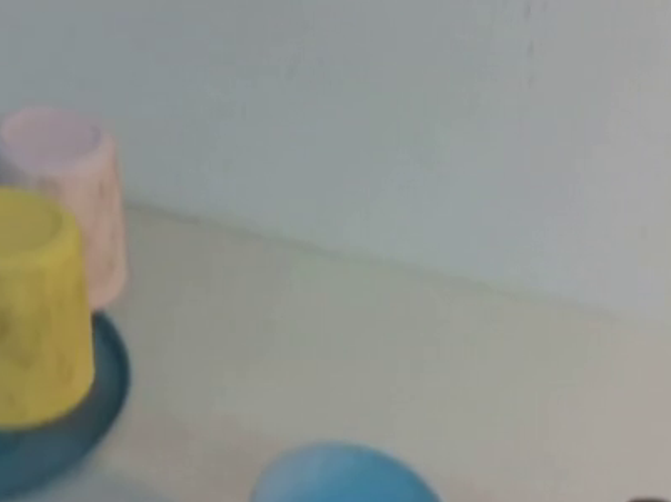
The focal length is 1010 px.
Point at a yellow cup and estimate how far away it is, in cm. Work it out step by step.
Location: (5, 325)
Opposite edges: (4, 188), (4, 429)
Span in pixels = 429 − 188 = 241 px
Physical span ≈ 9.9 cm
Distance from the camera = focal length × physical span / span in pixels = 1010 × 9.9 / 241 = 41.5 cm
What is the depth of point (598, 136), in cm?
58.4
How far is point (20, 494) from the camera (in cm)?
47.2
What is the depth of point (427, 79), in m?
0.580
